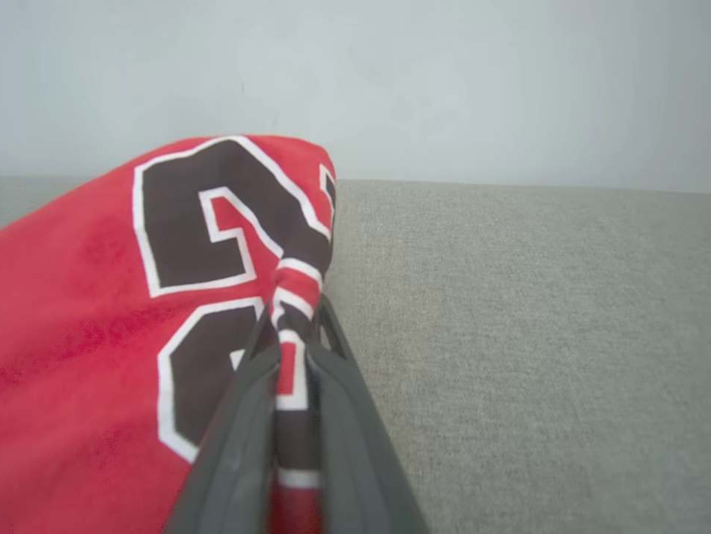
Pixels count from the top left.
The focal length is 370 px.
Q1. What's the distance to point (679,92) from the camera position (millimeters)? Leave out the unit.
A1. 386

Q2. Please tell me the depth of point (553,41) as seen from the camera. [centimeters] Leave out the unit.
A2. 36.6

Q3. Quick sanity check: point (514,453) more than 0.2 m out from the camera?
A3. no

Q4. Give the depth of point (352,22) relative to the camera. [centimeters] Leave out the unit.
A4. 36.1

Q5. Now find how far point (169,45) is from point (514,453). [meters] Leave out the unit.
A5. 0.462

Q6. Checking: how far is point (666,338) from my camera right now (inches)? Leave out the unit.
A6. 7.0

